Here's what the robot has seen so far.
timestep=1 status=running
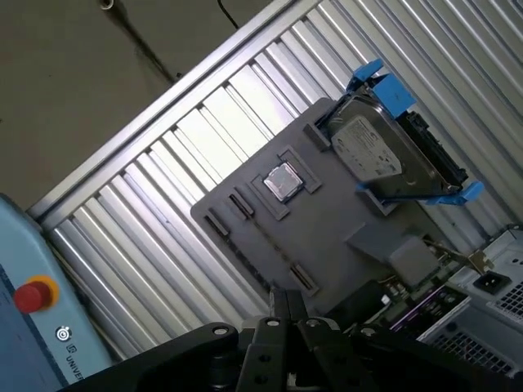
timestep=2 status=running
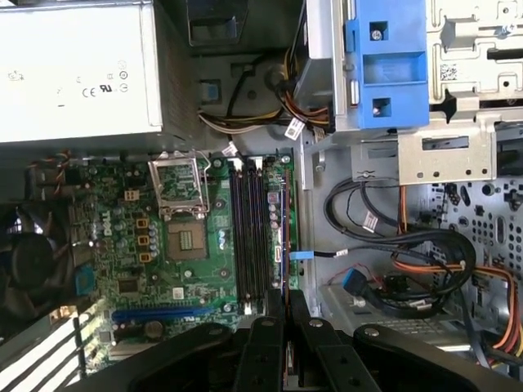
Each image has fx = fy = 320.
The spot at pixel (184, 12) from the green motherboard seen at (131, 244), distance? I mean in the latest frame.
0.235 metres.

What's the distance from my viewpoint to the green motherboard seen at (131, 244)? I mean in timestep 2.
0.347 metres.

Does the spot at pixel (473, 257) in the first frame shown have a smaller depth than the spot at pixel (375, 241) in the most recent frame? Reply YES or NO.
YES.

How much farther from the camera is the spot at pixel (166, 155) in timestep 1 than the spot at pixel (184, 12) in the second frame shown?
0.156 metres.

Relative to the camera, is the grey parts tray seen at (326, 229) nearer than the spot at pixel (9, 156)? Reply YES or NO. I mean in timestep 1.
YES.

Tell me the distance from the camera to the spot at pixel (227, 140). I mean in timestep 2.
0.346 metres.

